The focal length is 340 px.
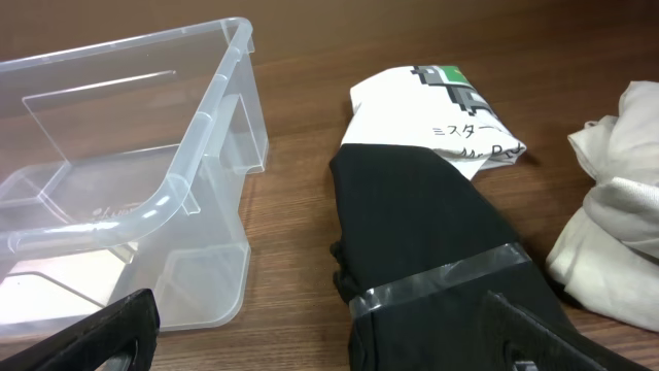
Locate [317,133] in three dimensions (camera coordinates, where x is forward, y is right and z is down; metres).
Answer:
(0.403, -0.011, -0.061)

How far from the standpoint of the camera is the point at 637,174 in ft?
0.73

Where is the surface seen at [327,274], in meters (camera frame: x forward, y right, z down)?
(0.263, 0.001, 0.071)

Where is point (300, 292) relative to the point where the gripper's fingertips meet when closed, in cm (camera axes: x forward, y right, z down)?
(16.1, -2.0, 4.8)

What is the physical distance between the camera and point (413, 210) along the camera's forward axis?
0.712ft

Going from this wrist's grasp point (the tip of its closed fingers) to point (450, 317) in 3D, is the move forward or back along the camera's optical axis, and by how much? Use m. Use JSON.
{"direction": "forward", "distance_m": 0.081}

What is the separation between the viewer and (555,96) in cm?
37.8

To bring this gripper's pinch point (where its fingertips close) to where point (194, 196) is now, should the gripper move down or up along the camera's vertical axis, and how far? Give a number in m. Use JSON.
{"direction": "up", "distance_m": 0.028}

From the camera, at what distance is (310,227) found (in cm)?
30.1

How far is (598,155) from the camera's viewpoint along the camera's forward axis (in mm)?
255

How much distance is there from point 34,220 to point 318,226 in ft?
1.07

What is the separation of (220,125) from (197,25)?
6.62 inches

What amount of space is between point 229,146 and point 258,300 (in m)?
0.12

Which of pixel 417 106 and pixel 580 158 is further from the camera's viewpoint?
pixel 417 106

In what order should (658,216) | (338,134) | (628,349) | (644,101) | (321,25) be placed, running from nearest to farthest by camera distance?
(658,216)
(628,349)
(644,101)
(338,134)
(321,25)

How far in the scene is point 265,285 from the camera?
265mm

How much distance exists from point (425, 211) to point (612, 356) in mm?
155

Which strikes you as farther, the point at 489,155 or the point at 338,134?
the point at 338,134

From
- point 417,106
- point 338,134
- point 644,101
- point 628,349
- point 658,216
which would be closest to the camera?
point 658,216

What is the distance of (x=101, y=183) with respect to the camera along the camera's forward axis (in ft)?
1.30

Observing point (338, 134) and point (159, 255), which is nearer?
point (159, 255)

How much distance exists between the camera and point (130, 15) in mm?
515

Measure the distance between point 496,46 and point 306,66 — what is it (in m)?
0.29

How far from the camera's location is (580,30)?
18.77 inches

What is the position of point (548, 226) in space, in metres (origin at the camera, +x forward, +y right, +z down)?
(0.261, 0.175, 0.033)

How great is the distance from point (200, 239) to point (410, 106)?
244 mm

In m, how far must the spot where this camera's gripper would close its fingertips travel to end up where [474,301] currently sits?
0.12
